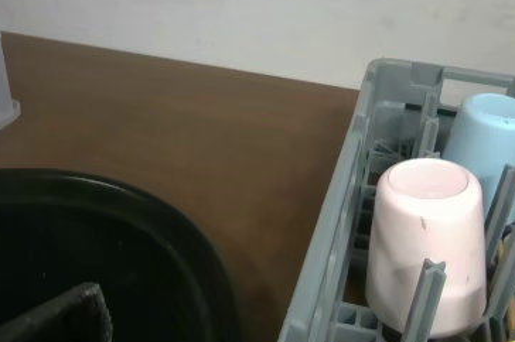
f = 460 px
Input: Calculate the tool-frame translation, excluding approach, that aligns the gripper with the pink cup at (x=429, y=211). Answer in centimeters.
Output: To center the pink cup at (x=429, y=211) on the tool axis, the gripper moves 5.3 cm right and 6.0 cm down.
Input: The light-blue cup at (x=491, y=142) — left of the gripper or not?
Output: no
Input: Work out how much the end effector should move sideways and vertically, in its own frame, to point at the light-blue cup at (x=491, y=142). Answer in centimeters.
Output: It's 11.7 cm right and 6.5 cm down in the gripper's frame.
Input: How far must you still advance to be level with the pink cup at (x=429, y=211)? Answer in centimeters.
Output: Roughly 12.9 cm.
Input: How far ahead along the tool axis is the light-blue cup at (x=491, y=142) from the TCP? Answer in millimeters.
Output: 228 mm more.
